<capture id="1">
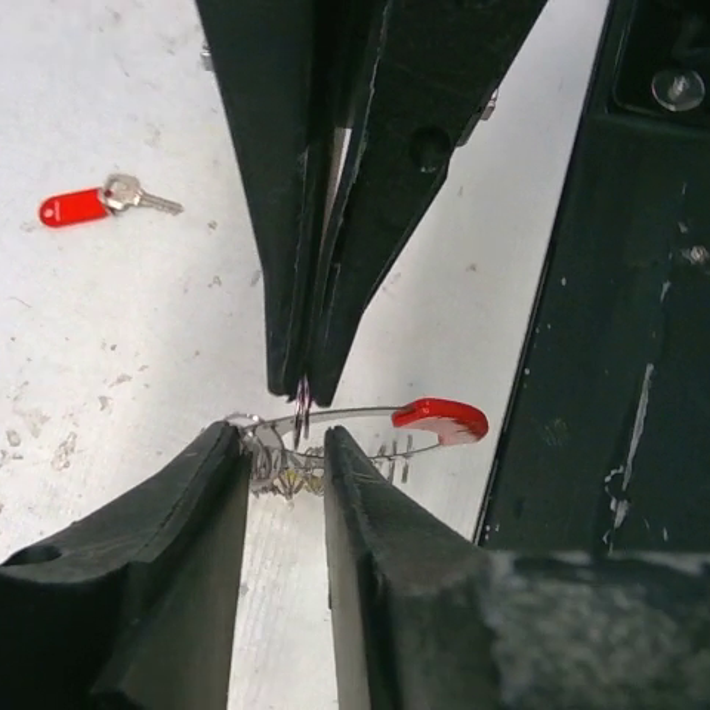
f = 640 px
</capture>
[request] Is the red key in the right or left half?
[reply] left
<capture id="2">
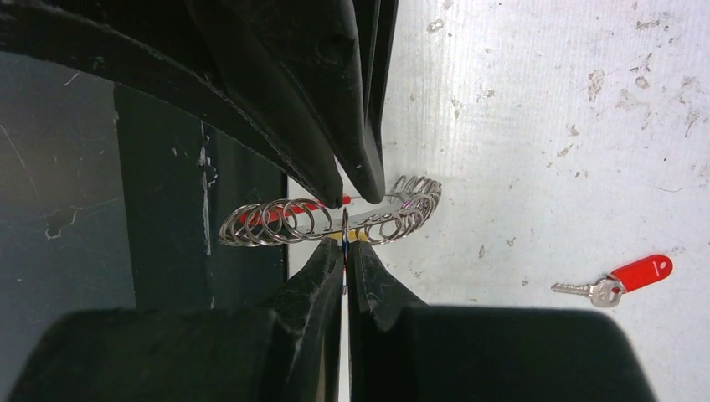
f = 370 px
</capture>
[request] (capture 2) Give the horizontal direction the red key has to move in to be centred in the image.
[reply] left
